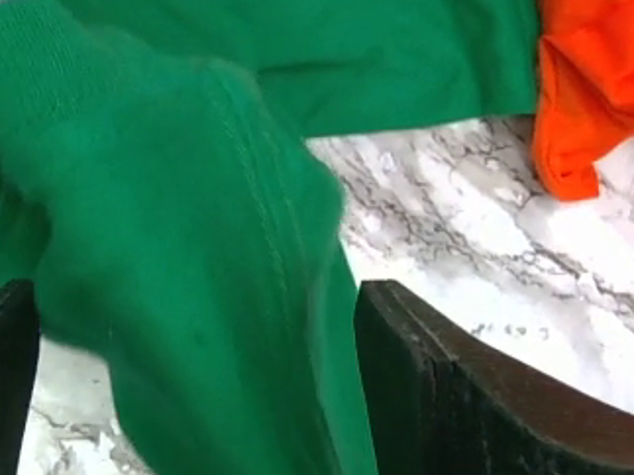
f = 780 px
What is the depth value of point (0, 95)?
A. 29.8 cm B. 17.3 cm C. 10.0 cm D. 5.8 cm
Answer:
C
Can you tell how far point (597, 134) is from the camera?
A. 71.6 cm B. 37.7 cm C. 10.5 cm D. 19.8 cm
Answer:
B
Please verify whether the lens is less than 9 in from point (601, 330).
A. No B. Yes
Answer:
A
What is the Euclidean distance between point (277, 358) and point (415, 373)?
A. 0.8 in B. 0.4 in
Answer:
A
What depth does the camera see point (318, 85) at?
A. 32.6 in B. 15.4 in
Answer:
B
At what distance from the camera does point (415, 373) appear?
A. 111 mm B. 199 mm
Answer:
A
